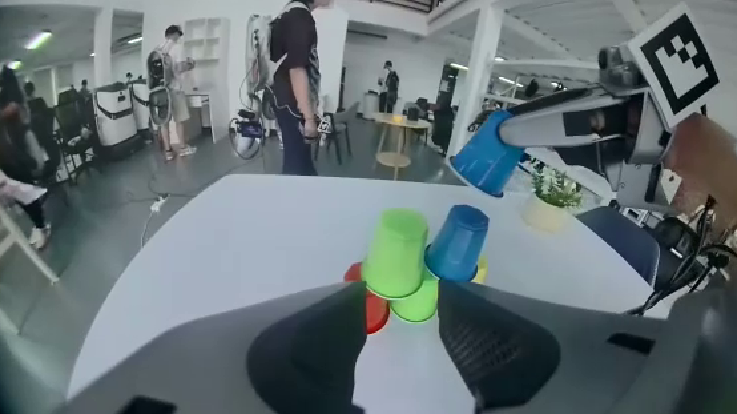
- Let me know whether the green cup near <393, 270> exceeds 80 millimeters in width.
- nope
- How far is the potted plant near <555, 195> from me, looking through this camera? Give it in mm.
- 504 millimeters
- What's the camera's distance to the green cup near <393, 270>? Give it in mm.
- 196 millimeters
